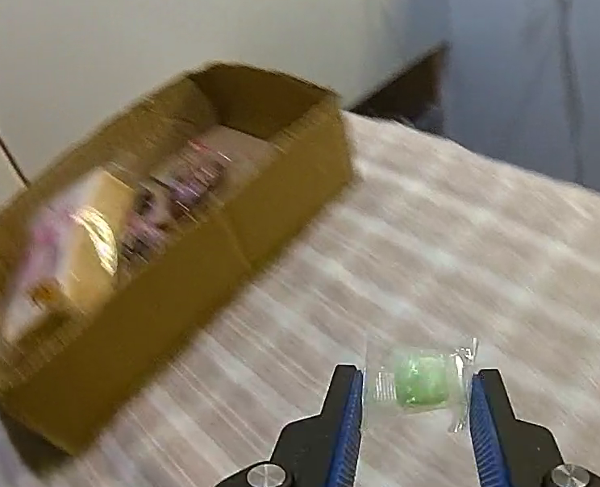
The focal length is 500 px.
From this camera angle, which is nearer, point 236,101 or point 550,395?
point 550,395

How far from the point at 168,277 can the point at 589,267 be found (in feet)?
0.703

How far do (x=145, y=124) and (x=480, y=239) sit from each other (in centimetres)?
26.9

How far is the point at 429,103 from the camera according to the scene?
0.814 metres

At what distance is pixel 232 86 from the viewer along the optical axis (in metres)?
0.382

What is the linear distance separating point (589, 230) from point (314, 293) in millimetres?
157

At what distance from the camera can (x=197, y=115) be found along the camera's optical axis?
404mm

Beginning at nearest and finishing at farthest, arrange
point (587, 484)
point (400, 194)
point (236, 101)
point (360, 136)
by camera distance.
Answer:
point (587, 484), point (400, 194), point (360, 136), point (236, 101)

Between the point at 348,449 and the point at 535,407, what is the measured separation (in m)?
0.135

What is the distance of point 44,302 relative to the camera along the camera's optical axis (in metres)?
0.227

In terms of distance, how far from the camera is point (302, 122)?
1.098 feet

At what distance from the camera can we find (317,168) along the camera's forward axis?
0.950 ft

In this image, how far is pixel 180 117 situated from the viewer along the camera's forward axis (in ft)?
1.296

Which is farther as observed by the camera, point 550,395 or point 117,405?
point 117,405

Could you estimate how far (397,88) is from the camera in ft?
2.533

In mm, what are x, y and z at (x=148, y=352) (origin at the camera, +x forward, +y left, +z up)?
(250, 81, -56)

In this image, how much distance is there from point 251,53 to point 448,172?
0.299 metres

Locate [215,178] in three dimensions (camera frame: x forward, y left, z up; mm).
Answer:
(310, 54, 40)

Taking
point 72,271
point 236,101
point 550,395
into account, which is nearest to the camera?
point 550,395

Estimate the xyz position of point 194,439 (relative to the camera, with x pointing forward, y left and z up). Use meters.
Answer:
(0.225, 0.054, -0.092)

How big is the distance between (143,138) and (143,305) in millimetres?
190

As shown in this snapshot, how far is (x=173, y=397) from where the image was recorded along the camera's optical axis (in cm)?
24.5
